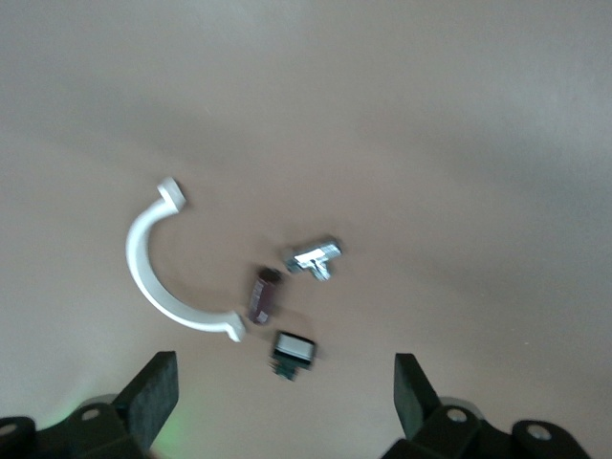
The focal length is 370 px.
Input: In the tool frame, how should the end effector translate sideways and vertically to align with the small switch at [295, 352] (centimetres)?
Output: left: 0.7 / down: 10.0
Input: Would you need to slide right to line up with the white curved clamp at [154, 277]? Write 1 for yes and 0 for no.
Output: 0
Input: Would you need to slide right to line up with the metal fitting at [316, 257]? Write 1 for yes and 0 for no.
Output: 1
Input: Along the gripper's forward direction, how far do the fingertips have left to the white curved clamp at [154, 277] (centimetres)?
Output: 27.7
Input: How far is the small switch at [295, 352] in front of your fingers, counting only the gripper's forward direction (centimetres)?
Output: 26.2
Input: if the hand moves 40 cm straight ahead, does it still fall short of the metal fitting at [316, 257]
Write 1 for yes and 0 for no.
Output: 0
